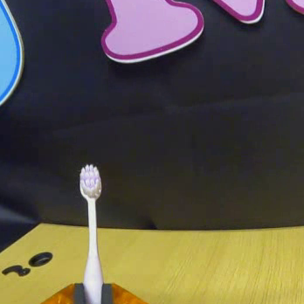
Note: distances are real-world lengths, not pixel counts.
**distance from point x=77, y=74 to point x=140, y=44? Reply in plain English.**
Going straight from point x=77, y=74 to point x=140, y=44 covers 98 mm.

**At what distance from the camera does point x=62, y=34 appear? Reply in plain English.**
Point x=62, y=34 appears at a camera distance of 313 mm.

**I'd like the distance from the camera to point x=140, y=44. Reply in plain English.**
From the viewpoint of this photo, point x=140, y=44 is 297 mm away.

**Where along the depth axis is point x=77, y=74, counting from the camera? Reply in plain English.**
The camera is separated from point x=77, y=74 by 343 mm.

